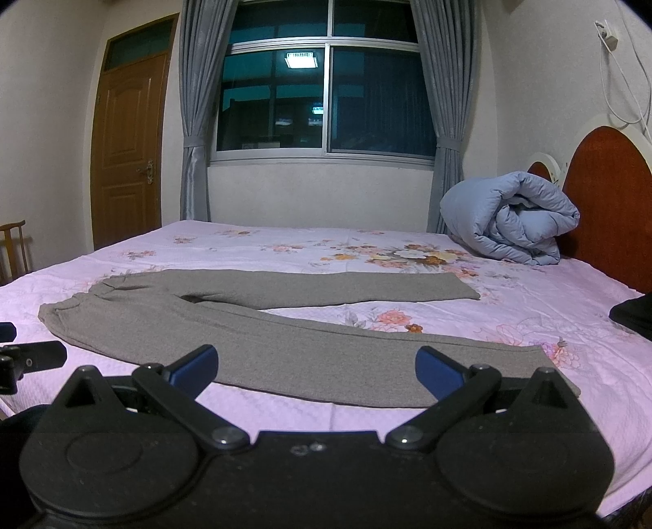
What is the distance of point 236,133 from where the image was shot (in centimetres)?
194.2

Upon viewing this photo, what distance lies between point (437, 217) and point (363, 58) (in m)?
1.247

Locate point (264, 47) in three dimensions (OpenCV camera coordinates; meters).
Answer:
(-0.418, -1.679, 1.708)

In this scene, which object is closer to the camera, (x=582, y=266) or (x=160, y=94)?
(x=582, y=266)

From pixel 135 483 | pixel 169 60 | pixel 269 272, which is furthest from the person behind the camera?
pixel 169 60

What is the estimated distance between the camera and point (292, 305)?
1.763 feet

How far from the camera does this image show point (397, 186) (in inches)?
74.51

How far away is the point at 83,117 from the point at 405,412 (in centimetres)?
307.2

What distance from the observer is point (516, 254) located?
0.947 m

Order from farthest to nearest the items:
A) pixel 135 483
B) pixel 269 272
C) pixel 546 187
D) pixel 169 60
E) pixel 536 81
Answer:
pixel 169 60, pixel 536 81, pixel 546 187, pixel 269 272, pixel 135 483

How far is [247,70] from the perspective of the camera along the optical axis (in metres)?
1.799

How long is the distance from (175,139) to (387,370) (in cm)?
220.8

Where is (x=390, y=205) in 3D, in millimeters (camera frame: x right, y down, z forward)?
(449, -480, 1923)

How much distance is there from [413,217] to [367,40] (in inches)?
52.61

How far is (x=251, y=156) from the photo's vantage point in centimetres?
194.8

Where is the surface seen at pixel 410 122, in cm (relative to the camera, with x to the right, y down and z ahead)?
(60.8, -107.0, 182.6)

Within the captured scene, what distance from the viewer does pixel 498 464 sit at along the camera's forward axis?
0.042 metres

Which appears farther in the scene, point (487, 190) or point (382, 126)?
point (382, 126)

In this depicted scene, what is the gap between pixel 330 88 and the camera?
1.809 metres

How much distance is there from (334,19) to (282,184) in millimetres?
1364

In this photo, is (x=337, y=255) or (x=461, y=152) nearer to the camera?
(x=337, y=255)

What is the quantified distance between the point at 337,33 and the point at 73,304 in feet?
7.445

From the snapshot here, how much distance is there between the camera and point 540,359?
1.157ft
